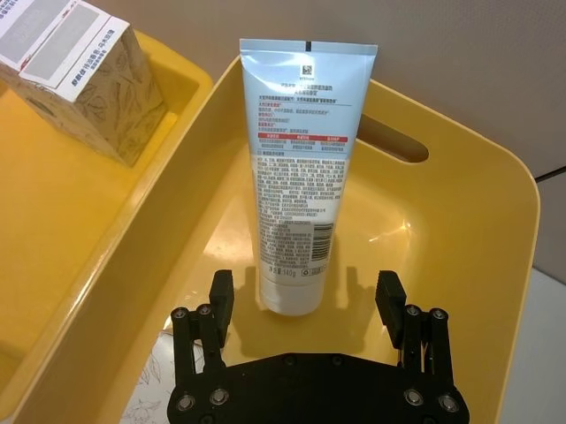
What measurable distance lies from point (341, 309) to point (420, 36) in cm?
21.0

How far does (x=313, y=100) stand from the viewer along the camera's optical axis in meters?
0.15

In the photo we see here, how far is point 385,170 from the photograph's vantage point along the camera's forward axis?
28.2cm

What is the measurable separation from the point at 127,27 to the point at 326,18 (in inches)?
4.70

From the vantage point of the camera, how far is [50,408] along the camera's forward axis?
0.545 ft

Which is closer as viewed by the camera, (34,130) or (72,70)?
(72,70)

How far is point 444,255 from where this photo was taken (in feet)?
0.89

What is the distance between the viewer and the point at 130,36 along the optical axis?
0.700ft

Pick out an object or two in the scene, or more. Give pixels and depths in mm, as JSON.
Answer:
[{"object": "leaning tube", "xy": [296, 177], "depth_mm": 179}]

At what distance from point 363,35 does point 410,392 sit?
0.574ft

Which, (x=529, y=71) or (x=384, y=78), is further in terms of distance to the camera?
(x=384, y=78)

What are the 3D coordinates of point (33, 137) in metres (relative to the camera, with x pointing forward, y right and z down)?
(0.281, -0.205, -0.061)

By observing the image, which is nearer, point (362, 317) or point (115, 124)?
point (115, 124)

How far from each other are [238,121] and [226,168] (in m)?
0.05

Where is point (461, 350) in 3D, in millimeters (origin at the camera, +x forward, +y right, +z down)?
(209, 107, 84)

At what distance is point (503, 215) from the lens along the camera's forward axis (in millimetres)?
224

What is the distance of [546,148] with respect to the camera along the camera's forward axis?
199mm

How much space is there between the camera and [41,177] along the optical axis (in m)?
0.28
